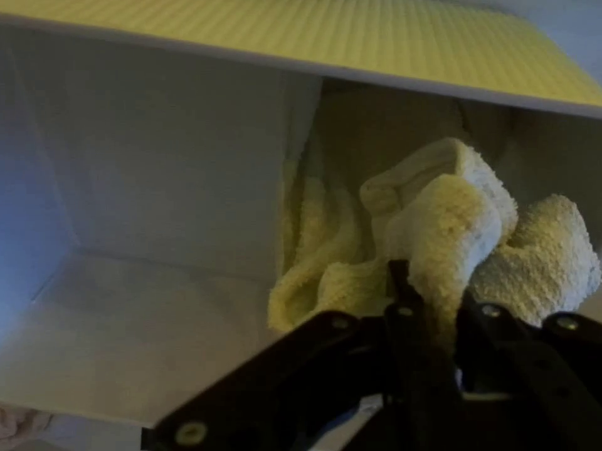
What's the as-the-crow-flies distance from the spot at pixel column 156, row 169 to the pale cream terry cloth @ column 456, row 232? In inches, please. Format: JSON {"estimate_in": 12.3}
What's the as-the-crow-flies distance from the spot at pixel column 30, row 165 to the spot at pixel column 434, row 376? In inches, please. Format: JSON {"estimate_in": 15.9}
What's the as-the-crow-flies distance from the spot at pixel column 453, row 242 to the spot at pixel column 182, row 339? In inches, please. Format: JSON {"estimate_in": 12.7}
